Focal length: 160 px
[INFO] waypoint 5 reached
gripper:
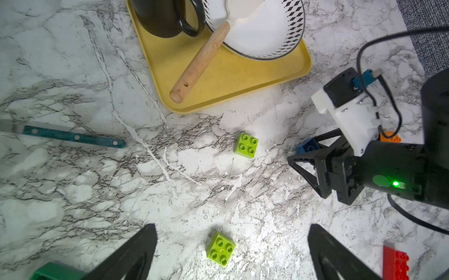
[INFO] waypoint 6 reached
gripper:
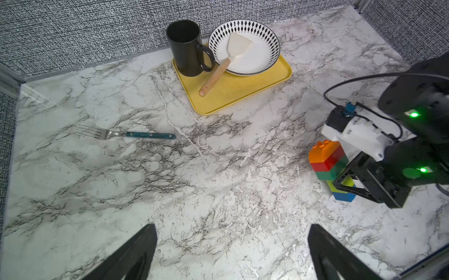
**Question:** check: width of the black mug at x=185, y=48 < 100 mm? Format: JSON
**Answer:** {"value": true}

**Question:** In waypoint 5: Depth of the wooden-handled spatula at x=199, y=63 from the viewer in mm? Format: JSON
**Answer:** {"value_mm": 170}

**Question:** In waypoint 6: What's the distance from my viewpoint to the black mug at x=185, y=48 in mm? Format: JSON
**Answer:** {"value_mm": 366}

